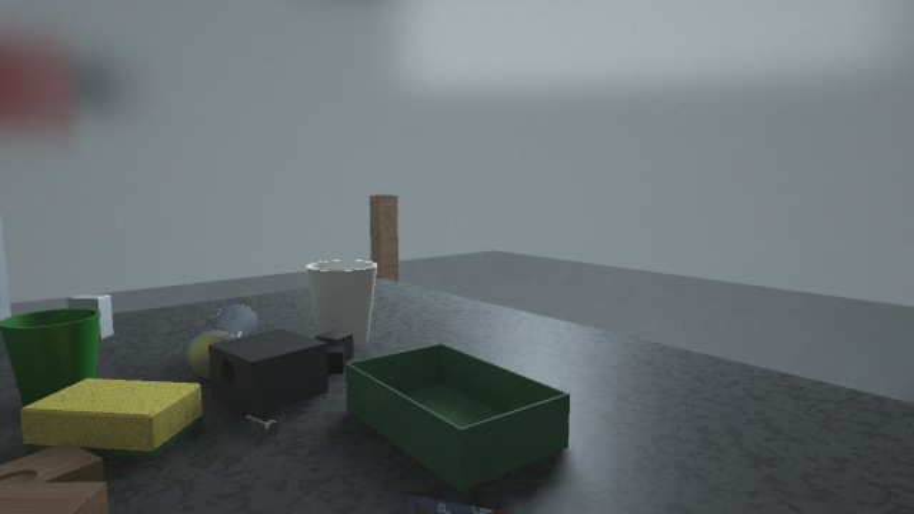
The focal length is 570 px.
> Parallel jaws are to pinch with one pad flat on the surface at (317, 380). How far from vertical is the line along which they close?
90 deg
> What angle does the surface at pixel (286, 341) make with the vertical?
90 deg
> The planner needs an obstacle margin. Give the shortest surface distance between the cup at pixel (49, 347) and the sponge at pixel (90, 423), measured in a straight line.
34 mm
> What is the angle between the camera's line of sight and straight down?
82 deg
